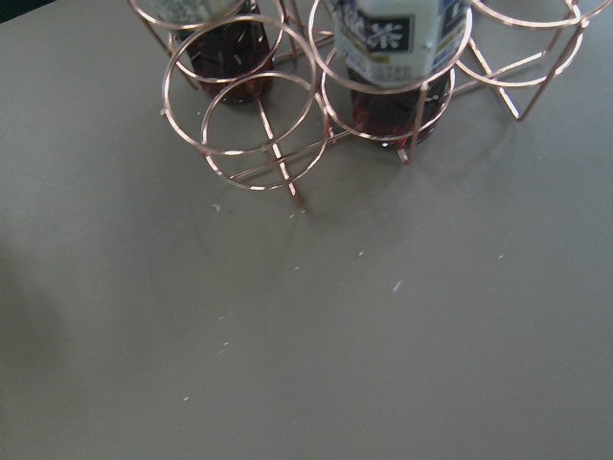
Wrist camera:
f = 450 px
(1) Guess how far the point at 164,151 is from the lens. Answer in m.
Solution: 0.37 m
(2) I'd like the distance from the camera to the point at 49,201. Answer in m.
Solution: 0.38 m
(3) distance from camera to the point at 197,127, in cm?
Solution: 38 cm
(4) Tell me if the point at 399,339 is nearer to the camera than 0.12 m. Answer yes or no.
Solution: No
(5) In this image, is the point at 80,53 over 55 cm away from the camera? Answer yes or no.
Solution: No
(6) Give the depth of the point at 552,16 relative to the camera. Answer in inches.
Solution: 14 in
